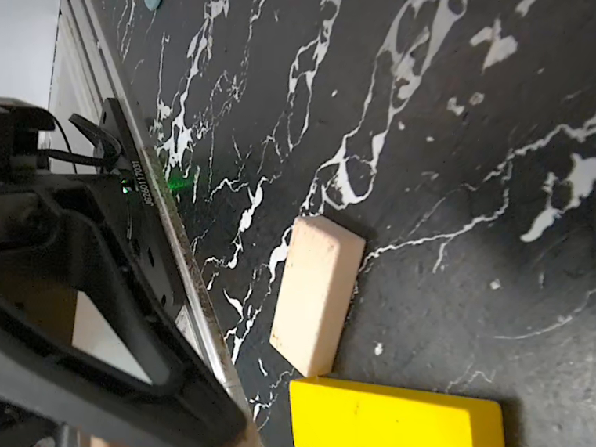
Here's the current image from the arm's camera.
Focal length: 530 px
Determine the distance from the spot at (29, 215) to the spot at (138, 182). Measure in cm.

About 28.1 centimeters, straight-line.

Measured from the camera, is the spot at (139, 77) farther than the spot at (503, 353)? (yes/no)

yes

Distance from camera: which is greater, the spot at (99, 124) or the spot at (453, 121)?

The spot at (99, 124) is farther.

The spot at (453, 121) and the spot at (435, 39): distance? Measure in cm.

About 2.7 centimeters apart.

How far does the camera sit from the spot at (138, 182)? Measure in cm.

Maybe 39.7 centimeters.

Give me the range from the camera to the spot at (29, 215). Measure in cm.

Approximately 12.4 centimeters.

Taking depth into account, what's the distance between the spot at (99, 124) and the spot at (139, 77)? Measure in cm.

It's about 8.6 centimeters.

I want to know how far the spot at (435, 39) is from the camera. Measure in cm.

It's roughly 19.7 centimeters from the lens.

